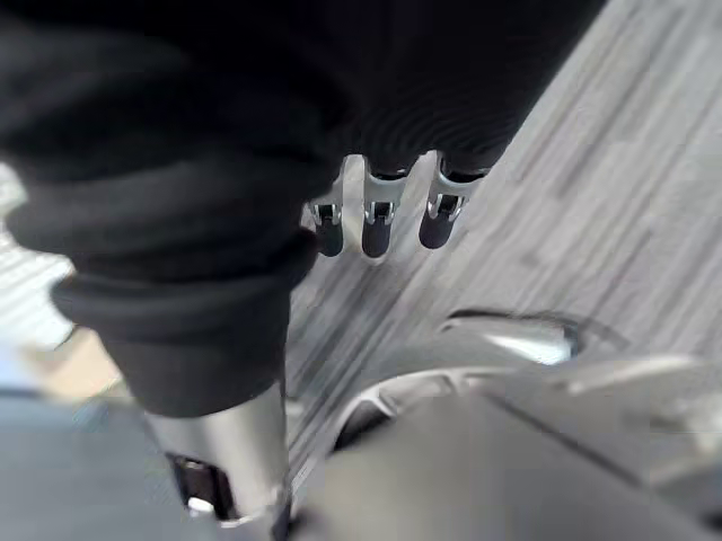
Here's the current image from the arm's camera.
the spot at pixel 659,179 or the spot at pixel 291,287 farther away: The spot at pixel 659,179.
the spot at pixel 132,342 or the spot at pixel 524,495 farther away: The spot at pixel 524,495.
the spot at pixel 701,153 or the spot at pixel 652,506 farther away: The spot at pixel 701,153.
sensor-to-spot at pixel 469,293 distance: 57.7 centimeters.
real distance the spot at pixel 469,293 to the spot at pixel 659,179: 34.8 centimeters.
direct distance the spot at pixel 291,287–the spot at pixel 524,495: 10.8 centimeters.
